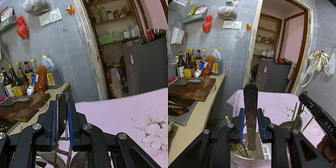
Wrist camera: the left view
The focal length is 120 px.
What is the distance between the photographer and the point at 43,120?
0.302ft

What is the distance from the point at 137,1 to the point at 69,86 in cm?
174.4

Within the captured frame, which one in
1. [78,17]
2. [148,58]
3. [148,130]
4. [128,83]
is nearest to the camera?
[148,130]

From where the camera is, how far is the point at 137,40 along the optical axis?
62.23 inches

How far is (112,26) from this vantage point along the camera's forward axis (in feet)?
6.122

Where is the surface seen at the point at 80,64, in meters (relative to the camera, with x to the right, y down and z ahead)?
(-0.023, -0.136, 0.814)

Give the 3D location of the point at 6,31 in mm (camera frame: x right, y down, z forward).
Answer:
(-678, -476, 795)

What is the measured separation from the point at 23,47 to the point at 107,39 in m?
1.380

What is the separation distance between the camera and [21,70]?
816 millimetres

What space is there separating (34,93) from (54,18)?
56.0 centimetres

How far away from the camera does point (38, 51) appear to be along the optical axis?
0.823 m

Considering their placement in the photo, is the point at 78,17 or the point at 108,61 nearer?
the point at 78,17

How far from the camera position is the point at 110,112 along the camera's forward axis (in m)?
0.425

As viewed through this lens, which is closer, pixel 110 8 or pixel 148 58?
pixel 148 58

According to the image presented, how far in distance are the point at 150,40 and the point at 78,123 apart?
126.3cm

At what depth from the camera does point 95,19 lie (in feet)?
5.837

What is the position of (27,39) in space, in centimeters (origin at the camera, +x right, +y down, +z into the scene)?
(-43.8, -35.7, 79.7)

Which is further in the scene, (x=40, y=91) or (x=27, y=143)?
(x=40, y=91)

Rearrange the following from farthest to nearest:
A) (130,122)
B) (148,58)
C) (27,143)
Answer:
1. (148,58)
2. (130,122)
3. (27,143)

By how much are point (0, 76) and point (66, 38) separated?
622 millimetres

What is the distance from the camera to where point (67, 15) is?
2.270 ft

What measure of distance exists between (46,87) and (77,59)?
0.306 metres

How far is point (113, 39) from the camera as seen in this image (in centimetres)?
178.7
